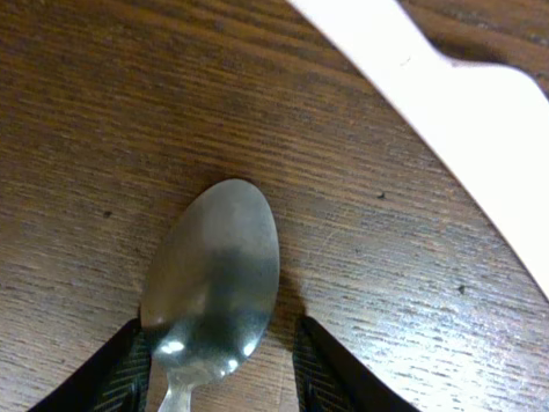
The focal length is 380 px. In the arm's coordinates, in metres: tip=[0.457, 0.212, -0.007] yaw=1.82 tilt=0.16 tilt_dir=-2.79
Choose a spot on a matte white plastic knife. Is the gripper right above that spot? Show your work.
Matte white plastic knife: at (474, 107)
Where the gripper would land: (220, 337)
Gap right in the image ≈ 0.052 m
Gap up in the image ≈ 0.057 m
Image right, in the arm's axes = (cos(yaw), sin(yaw)) = (cos(1.82), sin(1.82)) = (-0.247, 0.969)
Image up, in the arm's axes = (-sin(yaw), cos(yaw)) = (-0.969, -0.247)
Move = gap right · image right + gap up · image up = 0.052 · (-0.247, 0.969) + 0.057 · (-0.969, -0.247) = (-0.068, 0.036) m
New position = tip + move = (0.457, 0.212) + (-0.068, 0.036) = (0.389, 0.248) m
Distance to move = √((-0.068)² + 0.036²) = 0.077 m
Lined up (within 0.02 m)? 0.077 ≥ 0.02, so no
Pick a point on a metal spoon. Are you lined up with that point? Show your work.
Metal spoon: at (214, 271)
Where the gripper would land: (220, 337)
Gap right in the image ≈ -0.001 m
Gap up in the image ≈ 0.024 m
Image right, in the arm's axes = (cos(yaw), sin(yaw)) = (cos(1.82), sin(1.82)) = (-0.247, 0.969)
Image up, in the arm's axes = (-sin(yaw), cos(yaw)) = (-0.969, -0.247)
Move = gap right · image right + gap up · image up = -0.001 · (-0.247, 0.969) + 0.024 · (-0.969, -0.247) = (-0.023, -0.007) m
New position = tip + move = (0.457, 0.212) + (-0.023, -0.007) = (0.434, 0.205) m
Distance to move = √((-0.023)² + (-0.007)²) = 0.024 m
Lined up (within 0.02 m)? 0.024 ≥ 0.02, so no
